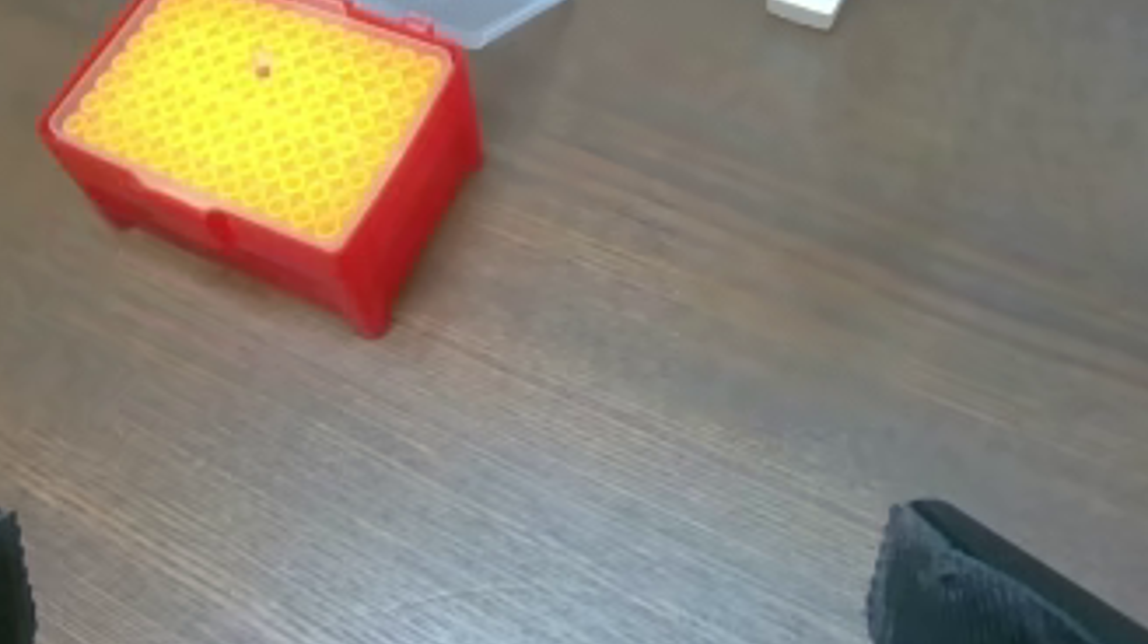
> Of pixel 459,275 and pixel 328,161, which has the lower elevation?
pixel 459,275
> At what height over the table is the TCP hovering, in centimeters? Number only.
24.5
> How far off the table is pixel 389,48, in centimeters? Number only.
5.8
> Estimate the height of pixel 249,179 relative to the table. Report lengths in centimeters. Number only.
5.7
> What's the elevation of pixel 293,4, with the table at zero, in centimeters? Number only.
5.9
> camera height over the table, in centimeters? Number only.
34.4
